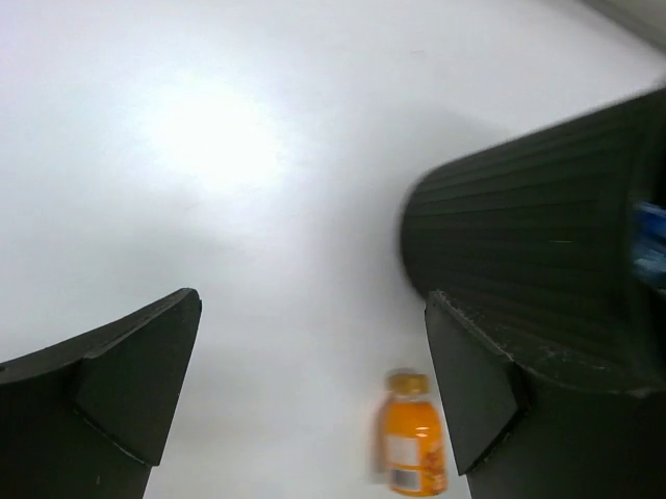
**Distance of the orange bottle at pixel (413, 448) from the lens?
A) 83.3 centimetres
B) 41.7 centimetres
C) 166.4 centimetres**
B) 41.7 centimetres

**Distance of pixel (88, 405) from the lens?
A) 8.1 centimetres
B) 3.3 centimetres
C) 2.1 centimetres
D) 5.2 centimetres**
A) 8.1 centimetres

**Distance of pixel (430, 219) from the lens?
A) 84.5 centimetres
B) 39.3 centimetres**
B) 39.3 centimetres

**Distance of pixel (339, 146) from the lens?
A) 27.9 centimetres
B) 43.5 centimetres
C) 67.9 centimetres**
B) 43.5 centimetres

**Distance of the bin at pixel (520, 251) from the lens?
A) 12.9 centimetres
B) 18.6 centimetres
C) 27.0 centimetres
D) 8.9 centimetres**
C) 27.0 centimetres

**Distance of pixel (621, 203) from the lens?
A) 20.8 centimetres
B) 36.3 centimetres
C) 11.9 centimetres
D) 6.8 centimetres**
A) 20.8 centimetres

